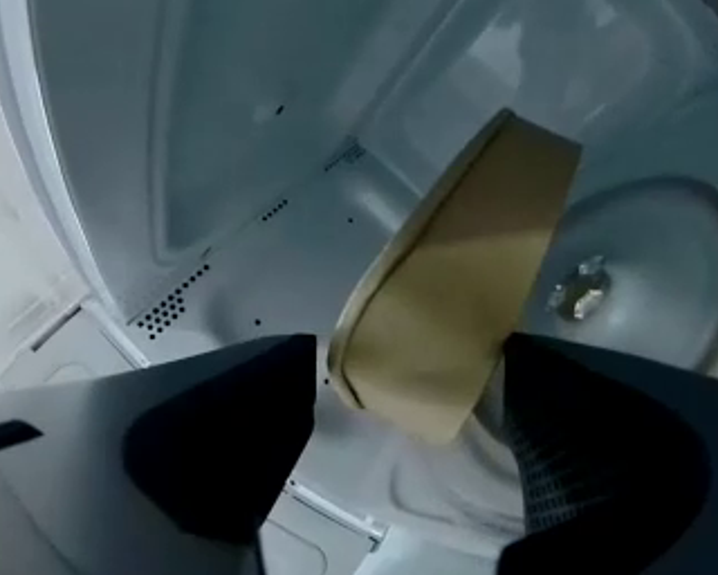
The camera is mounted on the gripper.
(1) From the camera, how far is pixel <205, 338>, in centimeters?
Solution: About 21.8 cm.
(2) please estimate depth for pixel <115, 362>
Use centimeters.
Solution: Pixel <115, 362> sits about 19.1 cm away.
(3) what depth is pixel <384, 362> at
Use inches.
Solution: 4.0 in.
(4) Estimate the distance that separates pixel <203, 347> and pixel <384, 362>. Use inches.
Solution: Roughly 6.2 in in a straight line.
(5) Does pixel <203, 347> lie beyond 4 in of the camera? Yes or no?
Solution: yes
